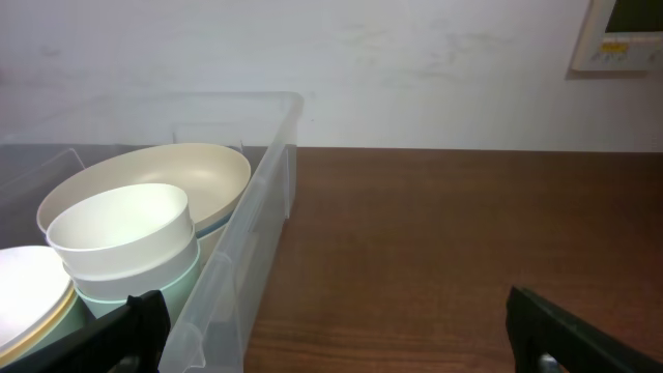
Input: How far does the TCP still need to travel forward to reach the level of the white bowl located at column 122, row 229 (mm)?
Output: Roughly 152 mm.
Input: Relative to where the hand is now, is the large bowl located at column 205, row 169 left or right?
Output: Left.
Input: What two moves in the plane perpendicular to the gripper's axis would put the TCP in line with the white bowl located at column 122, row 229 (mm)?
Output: Left by 163 mm, down by 70 mm.
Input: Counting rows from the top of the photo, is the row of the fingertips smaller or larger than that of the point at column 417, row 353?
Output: Smaller.
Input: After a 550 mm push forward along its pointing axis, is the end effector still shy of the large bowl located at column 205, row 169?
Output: No.
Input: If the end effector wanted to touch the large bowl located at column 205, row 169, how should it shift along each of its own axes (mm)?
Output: Left by 159 mm, down by 88 mm, forward by 325 mm.
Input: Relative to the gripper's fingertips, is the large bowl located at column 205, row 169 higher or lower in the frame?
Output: Higher.
